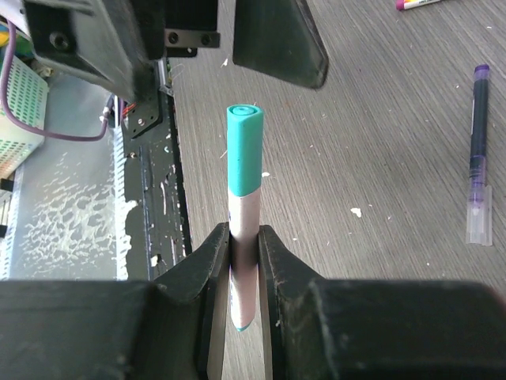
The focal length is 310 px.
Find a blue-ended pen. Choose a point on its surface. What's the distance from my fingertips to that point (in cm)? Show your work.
Where the fingertips would meet: pixel (244, 230), depth ≈ 14.9 cm
Blue-ended pen: pixel (245, 119), depth ≈ 9.7 cm
Ahead = object depth − fingertip depth = 9.7 − 14.9 = -5.2 cm
Right of the fingertips ≈ 0.1 cm
Down from the fingertips ≈ -4.1 cm
Distance = √(ahead² + right² + down²) = √((-5.2)² + 0.1² + (-4.1)²) = 6.6 cm
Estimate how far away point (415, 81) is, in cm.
27.4
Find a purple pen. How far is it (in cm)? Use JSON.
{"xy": [480, 193], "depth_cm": 22.0}
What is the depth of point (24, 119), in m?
0.66
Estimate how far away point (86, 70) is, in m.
0.12
